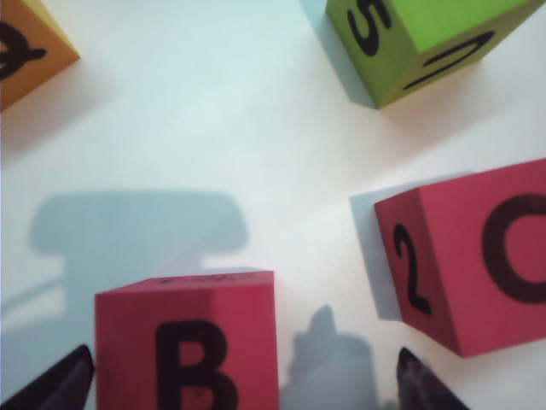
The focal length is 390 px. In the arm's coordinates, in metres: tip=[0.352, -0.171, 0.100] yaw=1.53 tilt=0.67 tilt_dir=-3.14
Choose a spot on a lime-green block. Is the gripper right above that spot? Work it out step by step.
Lime-green block: at (404, 44)
Where the gripper would land: (248, 349)
Error right in the image ≈ 0.045 m
Error up in the image ≈ 0.093 m
Image right, in the arm's axes = (cos(yaw), sin(yaw)) = (cos(1.53), sin(1.53)) = (0.041, 0.999)
Image up, in the arm's axes = (-sin(yaw), cos(yaw)) = (-0.999, 0.041)
Move = error right × image right + error up × image up = 0.045 × (0.041, 0.999) + 0.093 × (-0.999, 0.041) = (-0.091, 0.049) m
New position = tip + move = (0.352, -0.171) + (-0.091, 0.049) = (0.261, -0.122) m
Length of the move = √((-0.091)² + 0.049²) = 0.103 m
Lined up (within 0.02 m)? 0.103 ≥ 0.02, so no
